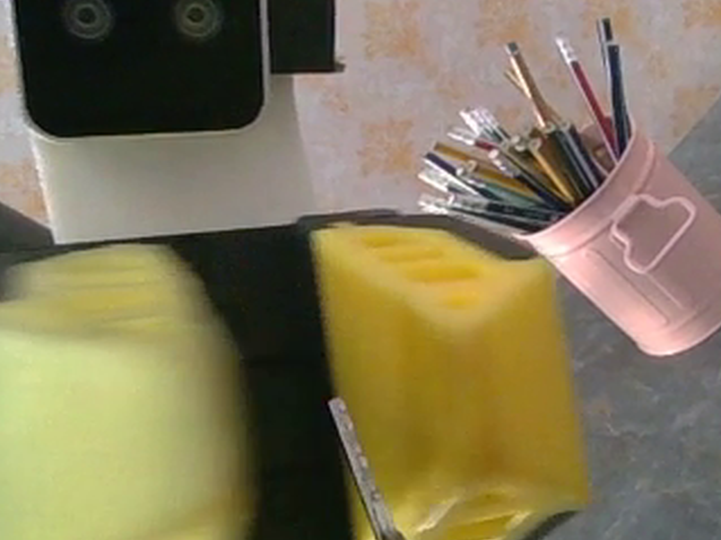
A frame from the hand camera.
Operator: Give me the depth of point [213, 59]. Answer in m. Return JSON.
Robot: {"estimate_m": 0.16}
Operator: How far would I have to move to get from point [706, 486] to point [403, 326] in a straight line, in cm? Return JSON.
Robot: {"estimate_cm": 37}
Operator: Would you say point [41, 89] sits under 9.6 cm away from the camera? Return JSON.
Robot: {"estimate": false}
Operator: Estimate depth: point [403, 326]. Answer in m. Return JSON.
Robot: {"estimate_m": 0.10}
